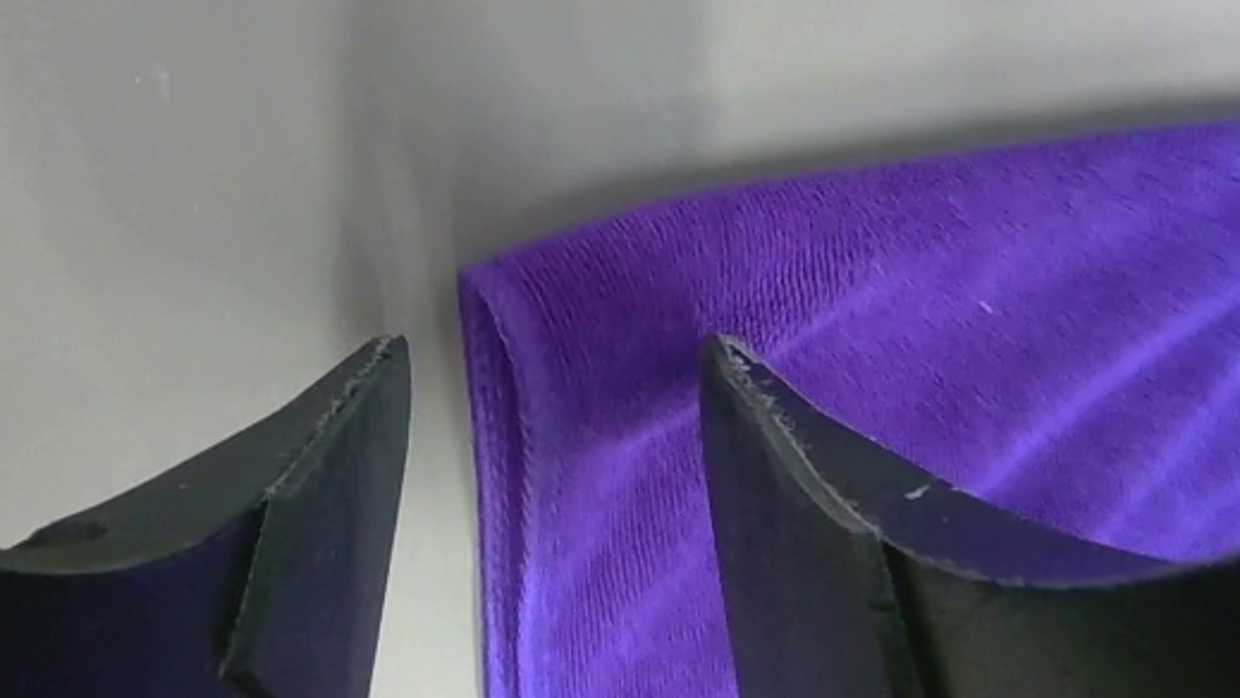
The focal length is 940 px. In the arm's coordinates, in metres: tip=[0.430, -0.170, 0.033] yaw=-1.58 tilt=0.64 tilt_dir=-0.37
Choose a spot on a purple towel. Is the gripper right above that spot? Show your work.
Purple towel: pixel (1054, 321)
Spot straight below the gripper: (546, 354)
Offset right in the picture ≈ 0.101 m
Offset up in the picture ≈ -0.005 m (measured in the arm's xy plane; from this camera angle, the point appears above the landing spot)
Picture right, in the arm's axes = (cos(yaw), sin(yaw)) = (cos(-1.58), sin(-1.58)) = (-0.009, -1.000)
Picture up, in the arm's axes = (-sin(yaw), cos(yaw)) = (1.000, -0.009)
Move = offset right * picture right + offset up * picture up = 0.101 * (-0.009, -1.000) + (-0.005) * (1.000, -0.009) = (-0.006, -0.101) m
New position = tip + move = (0.430, -0.170) + (-0.006, -0.101) = (0.424, -0.271) m
Distance to move = sqrt((-0.006)^2 + (-0.101)^2) = 0.101 m
Lined up (within 0.02 m)? 0.101 >= 0.02, so no
